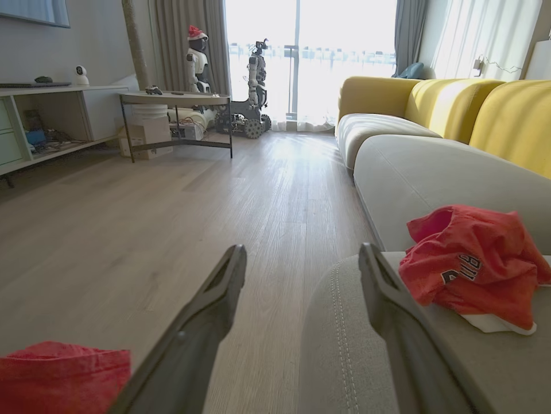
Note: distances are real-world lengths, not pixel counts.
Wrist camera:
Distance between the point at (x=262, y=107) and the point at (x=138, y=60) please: 1.31 metres
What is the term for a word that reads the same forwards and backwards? A palindrome
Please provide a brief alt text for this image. Gripper view of a bright living room
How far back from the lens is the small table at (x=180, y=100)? Somewhere near 2.03 metres.
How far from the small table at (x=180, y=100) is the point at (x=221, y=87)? Looks like 1.79 metres.
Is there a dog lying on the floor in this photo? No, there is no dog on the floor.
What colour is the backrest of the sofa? Yellow
